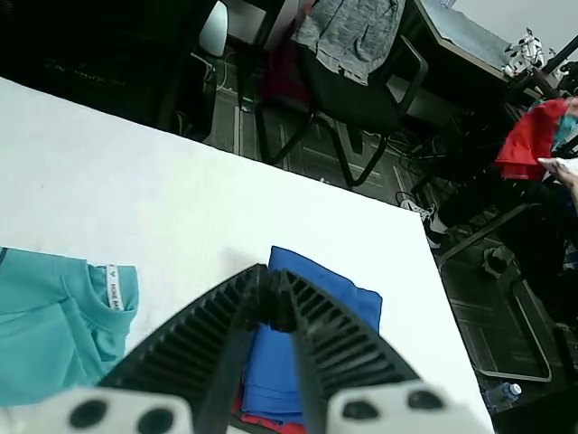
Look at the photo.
> How far from the chair at (352, 101) is the spot at (424, 23)? Give it in feet. A rough figure will do.
Approximately 2 ft.
> How far from the spot at (166, 106) is the spot at (483, 117)? Give it in feet. A rough figure will do.
Approximately 6 ft.
> How far from the spot at (275, 232) is the spot at (516, 292)? Give it in feet. A rough figure will do.
Approximately 7 ft.
